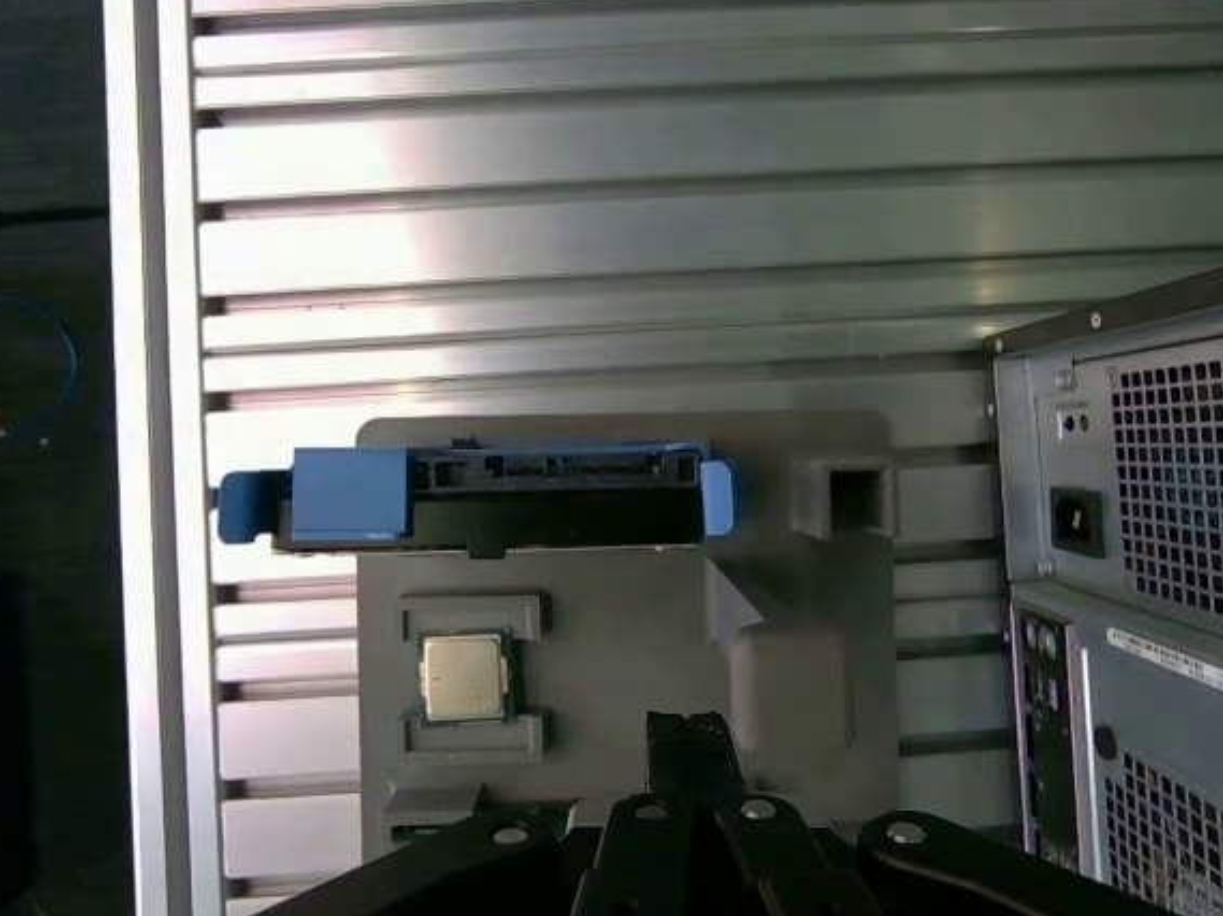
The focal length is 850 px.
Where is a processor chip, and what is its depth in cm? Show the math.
Position in the image: (463, 667)
Endpoints: (420, 680), (508, 676)
Size in pixels = √((508 - 420)² + (680 - 676)²) = 88 px
Actual size ≈ 3.4 cm
Distance = focal length × actual size / size in pixels = 850 × 3.4 / 88 = 32.8 cm
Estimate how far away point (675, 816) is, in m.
0.108
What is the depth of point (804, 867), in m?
0.094
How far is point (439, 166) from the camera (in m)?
0.355
